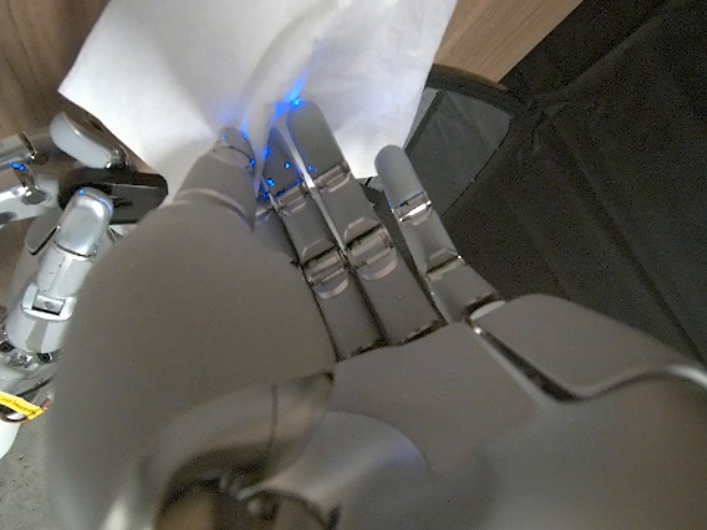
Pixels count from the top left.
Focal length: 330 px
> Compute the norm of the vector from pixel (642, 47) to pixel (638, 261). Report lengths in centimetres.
22
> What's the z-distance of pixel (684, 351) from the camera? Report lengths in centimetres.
42
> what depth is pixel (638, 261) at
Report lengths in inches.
17
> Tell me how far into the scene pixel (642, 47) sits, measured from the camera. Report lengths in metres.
0.39
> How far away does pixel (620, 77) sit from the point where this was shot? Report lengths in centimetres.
41
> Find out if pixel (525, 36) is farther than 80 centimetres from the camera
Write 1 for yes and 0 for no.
0
